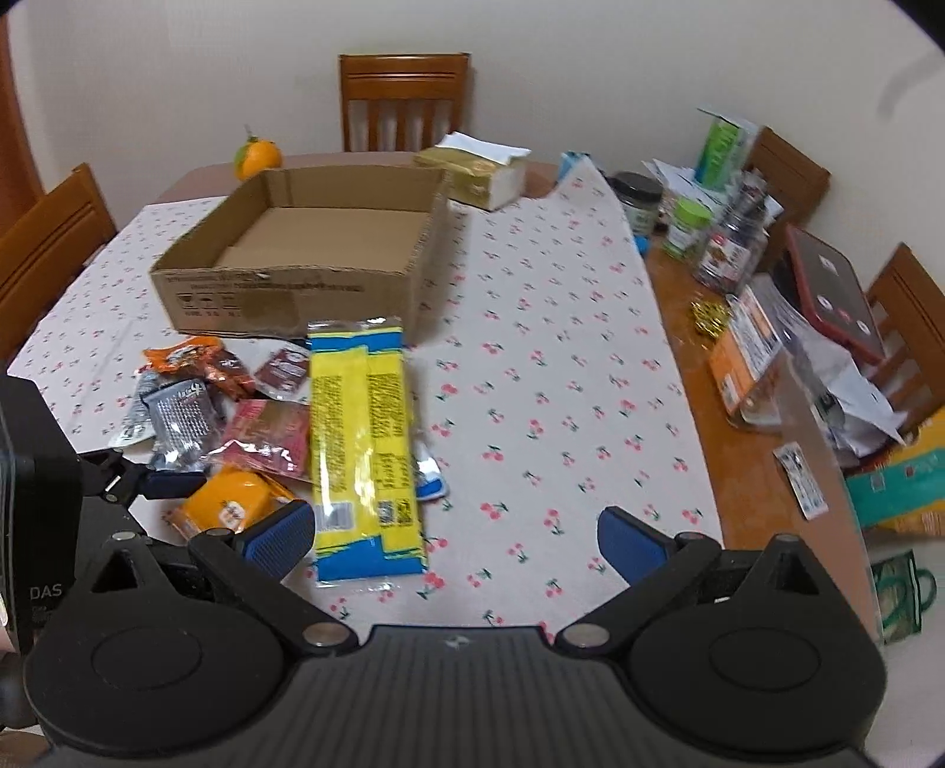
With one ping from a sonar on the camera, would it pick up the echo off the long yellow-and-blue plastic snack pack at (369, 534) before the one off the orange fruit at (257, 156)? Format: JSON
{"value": "yes"}
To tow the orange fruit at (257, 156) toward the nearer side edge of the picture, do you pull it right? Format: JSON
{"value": "no"}
